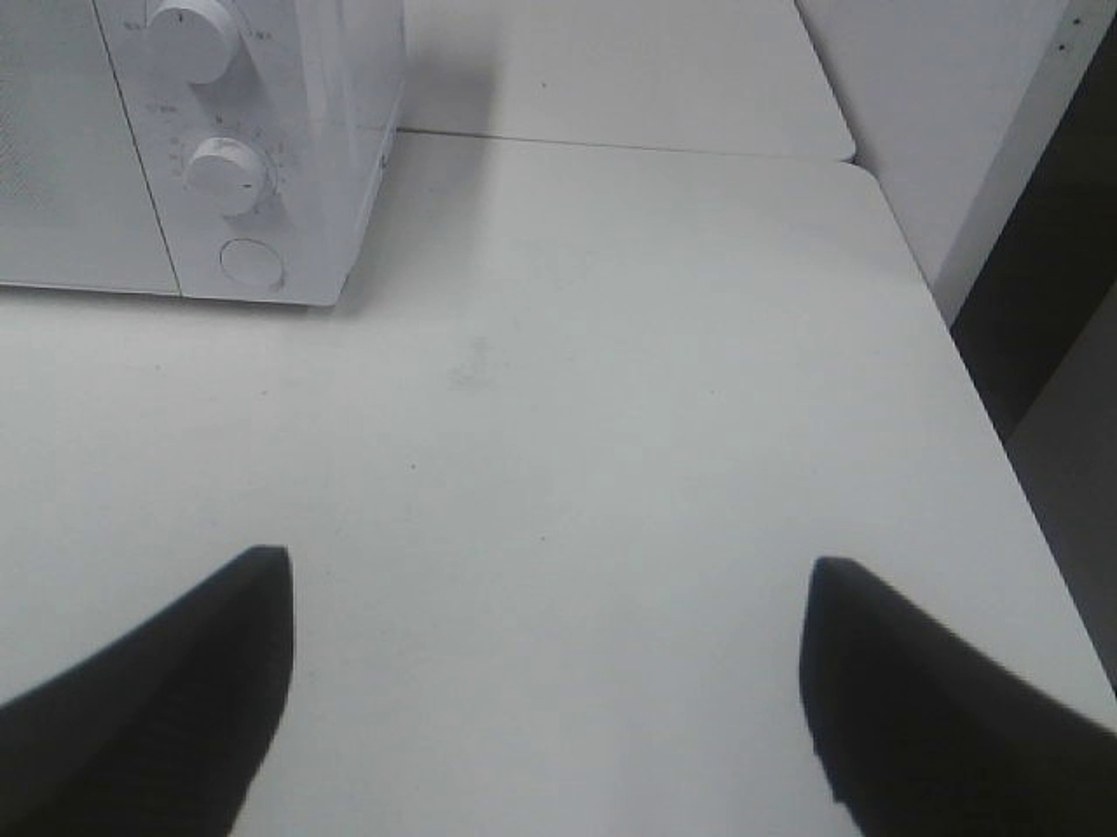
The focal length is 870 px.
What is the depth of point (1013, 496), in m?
0.47
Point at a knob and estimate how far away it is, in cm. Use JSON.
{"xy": [196, 42], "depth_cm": 40.0}
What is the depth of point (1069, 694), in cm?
39.0
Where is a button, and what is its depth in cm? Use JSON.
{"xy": [250, 262], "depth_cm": 50.4}
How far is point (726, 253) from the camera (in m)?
0.61
